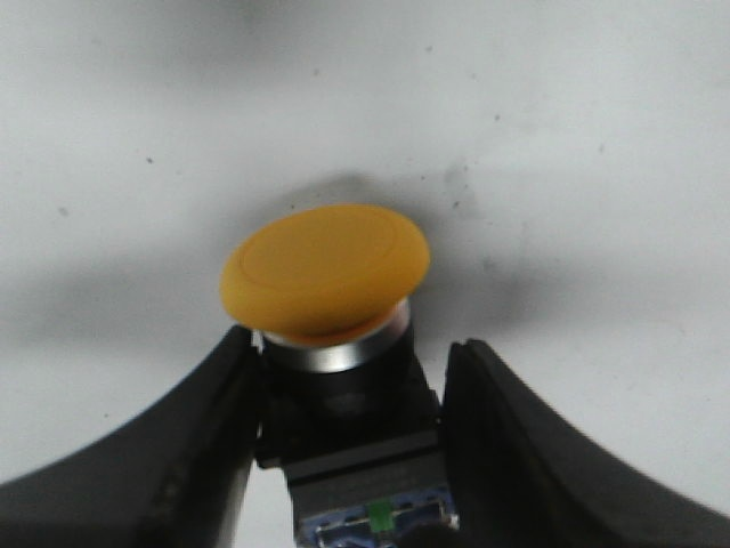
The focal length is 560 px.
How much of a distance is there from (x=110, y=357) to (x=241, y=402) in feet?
0.185

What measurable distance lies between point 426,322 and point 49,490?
0.103 meters

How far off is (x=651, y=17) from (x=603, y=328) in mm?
84

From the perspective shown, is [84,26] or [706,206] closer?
[84,26]

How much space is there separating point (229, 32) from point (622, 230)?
111mm

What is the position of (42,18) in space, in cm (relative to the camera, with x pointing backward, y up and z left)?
(-10.9, 4.4, 6.2)

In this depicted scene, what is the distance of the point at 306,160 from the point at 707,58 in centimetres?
10.1

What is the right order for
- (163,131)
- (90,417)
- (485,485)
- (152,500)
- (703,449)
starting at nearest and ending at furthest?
(152,500)
(485,485)
(163,131)
(90,417)
(703,449)

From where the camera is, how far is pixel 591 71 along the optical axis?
0.438 ft

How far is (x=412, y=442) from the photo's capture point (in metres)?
0.112

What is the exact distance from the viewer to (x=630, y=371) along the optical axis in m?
0.172

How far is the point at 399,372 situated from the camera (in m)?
0.114

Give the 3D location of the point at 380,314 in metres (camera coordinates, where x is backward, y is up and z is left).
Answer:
(-0.106, -0.012, -0.003)

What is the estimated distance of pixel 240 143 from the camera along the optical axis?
0.411 ft

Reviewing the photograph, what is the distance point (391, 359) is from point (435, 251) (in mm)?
43

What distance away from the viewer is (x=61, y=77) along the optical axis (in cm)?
11.4

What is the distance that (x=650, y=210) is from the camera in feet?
0.497

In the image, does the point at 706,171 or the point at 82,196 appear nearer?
the point at 82,196

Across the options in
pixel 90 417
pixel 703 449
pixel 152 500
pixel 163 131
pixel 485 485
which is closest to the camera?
pixel 152 500

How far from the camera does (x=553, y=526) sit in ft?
0.234

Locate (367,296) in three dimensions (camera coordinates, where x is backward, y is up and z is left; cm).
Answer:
(-10.4, -0.9, 0.0)

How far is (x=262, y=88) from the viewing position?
0.122 metres
